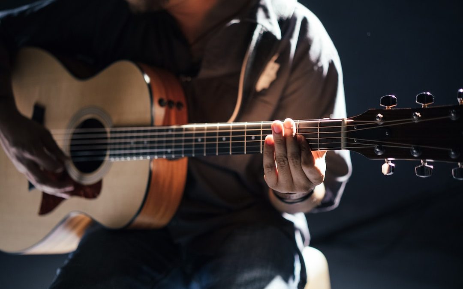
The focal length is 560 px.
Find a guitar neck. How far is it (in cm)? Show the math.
Pixel: (212, 139)
Endpoints: (107, 146), (342, 132)
Span in pixels = √((342 − 107)² + (146 − 132)²) = 235 px
Physical span ≈ 46.8 cm
Depth = focal length × physical span ÷ span in pixels = 560 × 46.8 ÷ 235 = 111.5 cm
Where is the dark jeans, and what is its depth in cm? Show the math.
Pixel: (183, 261)
Endpoints: (59, 269), (302, 260)
Span in pixels = √((302 − 59)² + (269 − 260)²) = 243 px
Physical span ≈ 50.2 cm
Depth = focal length × physical span ÷ span in pixels = 560 × 50.2 ÷ 243 = 115.7 cm
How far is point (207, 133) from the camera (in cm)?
111.2
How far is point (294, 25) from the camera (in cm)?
120.1
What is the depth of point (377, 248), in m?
1.427
